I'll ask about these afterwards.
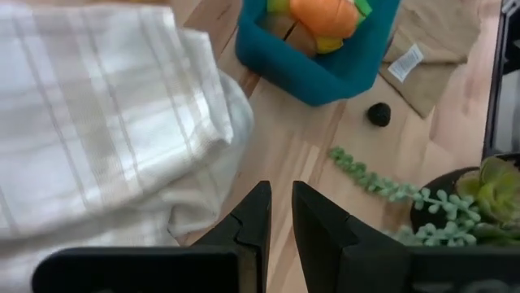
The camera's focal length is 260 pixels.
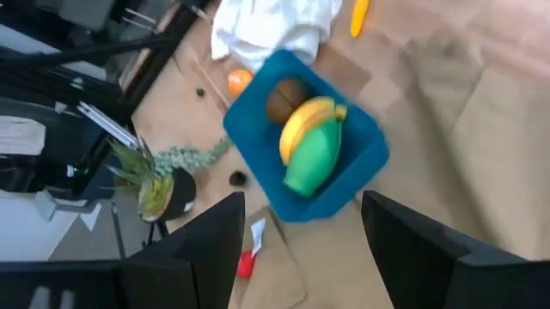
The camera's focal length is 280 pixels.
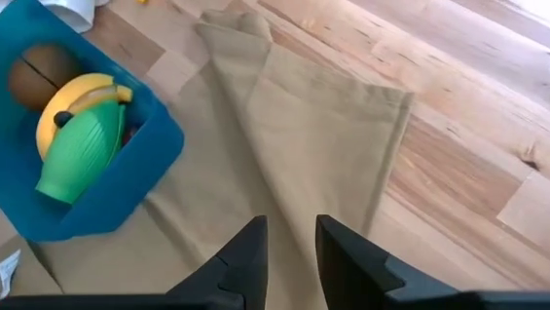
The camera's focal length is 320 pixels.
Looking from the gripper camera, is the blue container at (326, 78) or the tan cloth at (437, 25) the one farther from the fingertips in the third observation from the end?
the tan cloth

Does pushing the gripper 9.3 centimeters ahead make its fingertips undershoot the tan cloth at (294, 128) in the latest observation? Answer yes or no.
yes

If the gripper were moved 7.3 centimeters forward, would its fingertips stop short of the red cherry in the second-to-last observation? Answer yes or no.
yes

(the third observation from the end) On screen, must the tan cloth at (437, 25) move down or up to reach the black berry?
down

